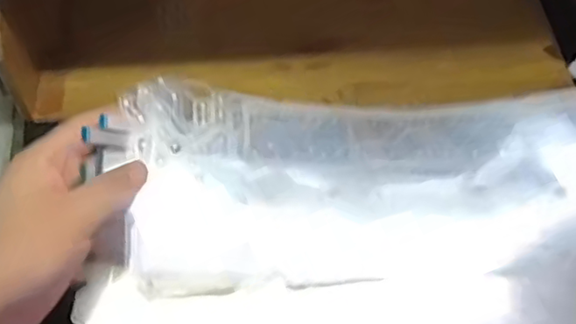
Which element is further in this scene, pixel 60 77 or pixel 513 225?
pixel 60 77

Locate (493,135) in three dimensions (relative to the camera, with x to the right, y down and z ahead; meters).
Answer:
(0.143, -0.019, 0.434)

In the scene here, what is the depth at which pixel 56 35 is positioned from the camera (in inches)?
18.51

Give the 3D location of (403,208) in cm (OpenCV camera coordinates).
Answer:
(7.7, 3.1, 41.2)

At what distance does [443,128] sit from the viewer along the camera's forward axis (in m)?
0.436

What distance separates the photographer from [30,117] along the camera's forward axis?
0.452 metres

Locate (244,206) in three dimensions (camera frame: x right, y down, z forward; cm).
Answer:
(-2.8, 2.8, 38.4)

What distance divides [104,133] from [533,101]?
0.999ft

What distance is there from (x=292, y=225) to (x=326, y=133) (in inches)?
2.69

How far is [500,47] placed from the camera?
1.787ft

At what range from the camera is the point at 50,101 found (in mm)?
462

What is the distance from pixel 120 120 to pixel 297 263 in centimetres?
14.3

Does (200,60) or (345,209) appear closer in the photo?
(345,209)

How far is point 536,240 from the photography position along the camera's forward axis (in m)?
0.405

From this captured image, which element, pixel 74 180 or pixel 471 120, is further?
pixel 471 120

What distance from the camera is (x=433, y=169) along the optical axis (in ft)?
1.384

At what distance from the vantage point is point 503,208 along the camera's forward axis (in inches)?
16.23

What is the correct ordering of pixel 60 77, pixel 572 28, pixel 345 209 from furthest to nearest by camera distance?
pixel 572 28, pixel 60 77, pixel 345 209

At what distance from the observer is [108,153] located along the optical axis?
0.345 metres

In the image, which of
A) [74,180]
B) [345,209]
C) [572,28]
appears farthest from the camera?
[572,28]

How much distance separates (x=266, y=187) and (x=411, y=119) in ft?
0.395

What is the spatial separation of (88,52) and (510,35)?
0.360 metres

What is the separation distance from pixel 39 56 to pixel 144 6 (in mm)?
95
